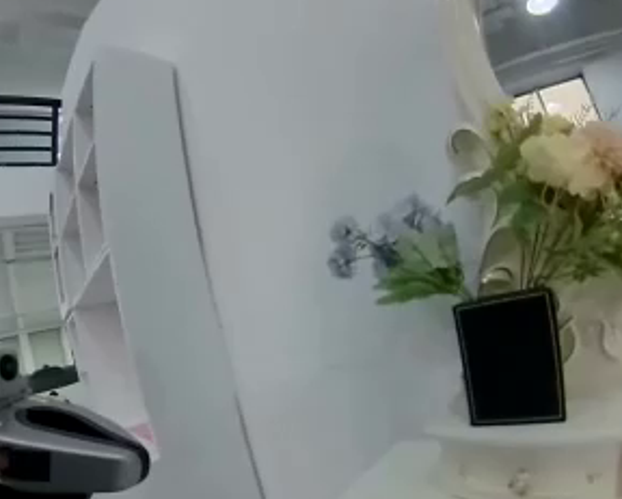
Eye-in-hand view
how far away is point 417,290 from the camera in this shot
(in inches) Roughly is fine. approx. 14 inches
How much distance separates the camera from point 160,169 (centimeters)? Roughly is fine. approx. 90 centimeters
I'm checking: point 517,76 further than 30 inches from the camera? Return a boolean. false
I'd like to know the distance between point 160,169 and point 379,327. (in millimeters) approx. 740 millimeters
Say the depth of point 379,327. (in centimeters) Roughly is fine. approx. 54 centimeters
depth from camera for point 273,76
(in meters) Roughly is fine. approx. 0.73 meters
